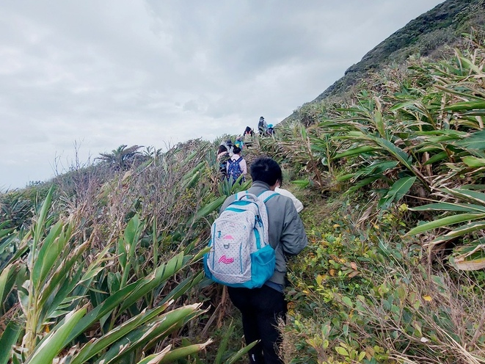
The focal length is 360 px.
Q1. Give me the direct distance from the white backpack at <241, 244> to the spot at <271, 317>. [metres] Number only.
A1. 0.48

Q2. I need to know: is the black pants over 4 m from the camera? Yes or no?
A2. no

Q3. I'd like to know the distance between the hiker in gray jacket at <271, 294> and the black pants at <269, 343>. [metres] Number only.
A3. 0.26

Q4. Estimate depth: the gray hooded jacket at <280, 228>. [metres] Number only.
A4. 2.03

Q5. Say the depth of the white backpack. [metres] Number only.
A5. 1.84

Q6. Estimate depth: the hiker in gray jacket at <271, 294>. [metres] Number only.
A6. 1.96

Q7. Could you check which is nearer to the camera, the spot at <250, 277> or the spot at <464, 322>?
A7. spot at <464, 322>

Q8. Is the spot at <282, 355> less than 4 m out from the lens? Yes or no?
A8. yes

